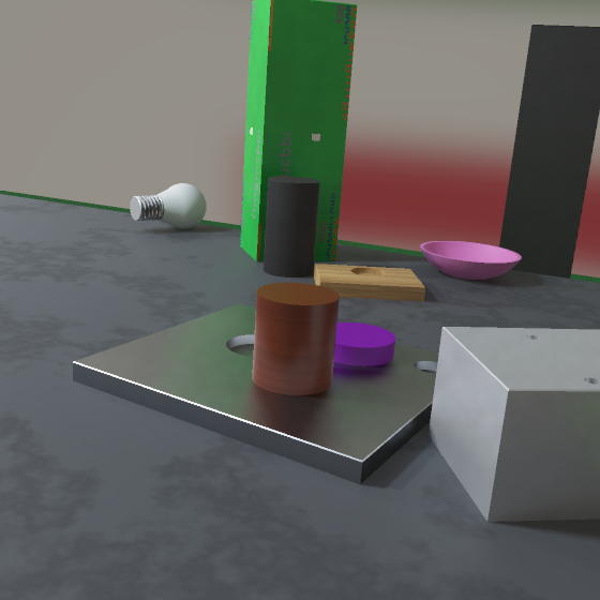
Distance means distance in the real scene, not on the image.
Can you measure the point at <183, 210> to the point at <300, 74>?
Roughly 20 cm.
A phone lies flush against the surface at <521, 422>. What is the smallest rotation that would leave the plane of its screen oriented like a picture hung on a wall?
Roughly 0°.
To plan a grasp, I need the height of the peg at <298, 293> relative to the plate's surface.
Roughly 5 cm.
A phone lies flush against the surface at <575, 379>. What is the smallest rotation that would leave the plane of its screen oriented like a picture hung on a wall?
Roughly 90°.
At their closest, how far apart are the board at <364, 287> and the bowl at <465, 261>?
Roughly 3 cm.
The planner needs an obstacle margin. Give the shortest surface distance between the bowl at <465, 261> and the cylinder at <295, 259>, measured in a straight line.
Roughly 10 cm.
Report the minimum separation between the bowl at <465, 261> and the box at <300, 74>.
Roughly 8 cm.
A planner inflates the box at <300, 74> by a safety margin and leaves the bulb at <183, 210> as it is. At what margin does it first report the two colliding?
Roughly 7 cm.
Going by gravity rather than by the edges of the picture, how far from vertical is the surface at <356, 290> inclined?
Roughly 0°.
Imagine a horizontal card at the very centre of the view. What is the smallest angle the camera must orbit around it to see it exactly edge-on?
Roughly 16°.
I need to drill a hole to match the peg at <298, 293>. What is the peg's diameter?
Roughly 4 cm.
